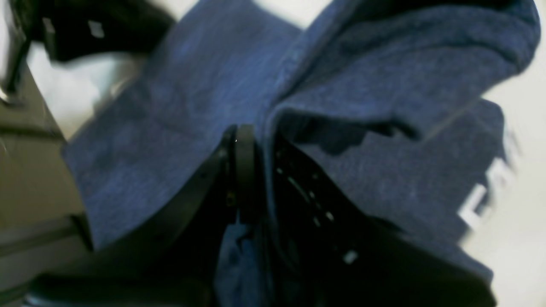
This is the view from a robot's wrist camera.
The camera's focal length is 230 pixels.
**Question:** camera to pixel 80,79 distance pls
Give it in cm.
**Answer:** Approximately 19.1 cm.

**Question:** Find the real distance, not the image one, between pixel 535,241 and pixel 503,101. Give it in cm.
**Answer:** Estimated: 8.5 cm.

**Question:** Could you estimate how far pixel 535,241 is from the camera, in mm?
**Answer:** About 134 mm.

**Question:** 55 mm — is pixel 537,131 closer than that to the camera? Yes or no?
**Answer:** No

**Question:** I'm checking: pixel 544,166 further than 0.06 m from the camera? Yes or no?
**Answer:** Yes

